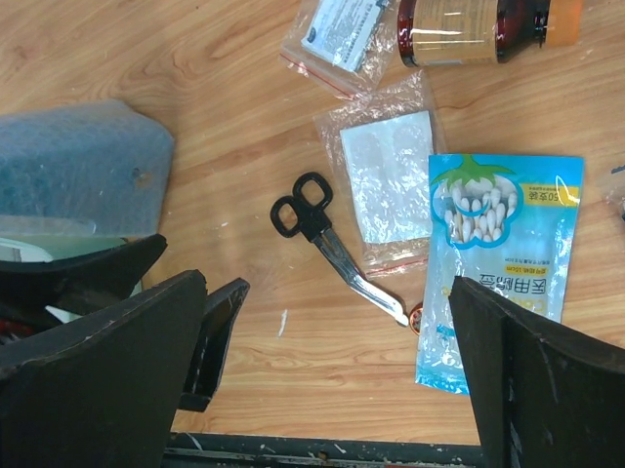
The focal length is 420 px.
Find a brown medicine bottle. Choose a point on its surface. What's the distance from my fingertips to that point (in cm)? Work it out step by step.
Where the fingertips would meet: at (325, 282), depth ≈ 14.9 cm
Brown medicine bottle: at (454, 31), depth ≈ 23.9 cm
Forward = object depth − fingertip depth = 23.9 − 14.9 = 9.0 cm
Right of the fingertips ≈ 7.0 cm
Down from the fingertips ≈ -13.3 cm
Total distance = √(forward² + right² + down²) = √(9.0² + 7.0² + (-13.3)²) = 17.5 cm
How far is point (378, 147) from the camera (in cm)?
30.6
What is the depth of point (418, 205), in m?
0.301
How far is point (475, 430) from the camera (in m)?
0.316
